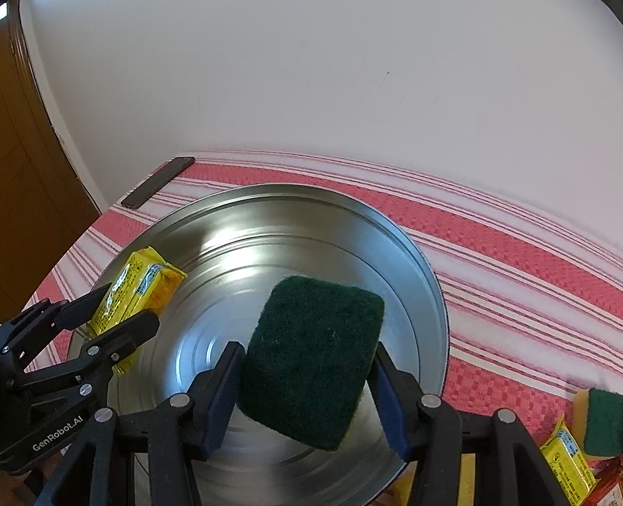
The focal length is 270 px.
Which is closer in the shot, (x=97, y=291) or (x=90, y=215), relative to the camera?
(x=97, y=291)

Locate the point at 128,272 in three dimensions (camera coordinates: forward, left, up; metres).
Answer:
(0.149, 0.119, -0.011)

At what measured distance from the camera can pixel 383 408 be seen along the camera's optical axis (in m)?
0.080

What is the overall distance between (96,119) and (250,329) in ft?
3.289

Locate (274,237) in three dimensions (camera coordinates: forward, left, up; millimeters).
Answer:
(246, 34, 15)

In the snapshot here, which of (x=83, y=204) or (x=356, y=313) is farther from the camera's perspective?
(x=83, y=204)

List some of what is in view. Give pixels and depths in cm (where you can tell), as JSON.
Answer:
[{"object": "dark phone", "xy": [156, 184], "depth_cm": 42.2}, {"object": "red packet", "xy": [605, 504]}, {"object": "round metal tray", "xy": [406, 256], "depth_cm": 17.1}, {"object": "sponge", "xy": [313, 362], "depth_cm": 9.5}, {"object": "yellow packet", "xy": [137, 291], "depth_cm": 13.9}]

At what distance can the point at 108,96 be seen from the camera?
0.539m

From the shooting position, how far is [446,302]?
0.200m

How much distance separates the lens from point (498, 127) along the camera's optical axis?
248 millimetres

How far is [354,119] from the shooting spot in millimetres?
341

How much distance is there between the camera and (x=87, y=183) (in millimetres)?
1117

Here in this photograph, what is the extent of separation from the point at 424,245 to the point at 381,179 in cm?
12.1

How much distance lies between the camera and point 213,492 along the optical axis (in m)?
0.115

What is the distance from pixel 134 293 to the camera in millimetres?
139

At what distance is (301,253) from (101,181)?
1367mm

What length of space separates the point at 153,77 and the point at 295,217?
518 mm

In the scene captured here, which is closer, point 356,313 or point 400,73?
point 356,313
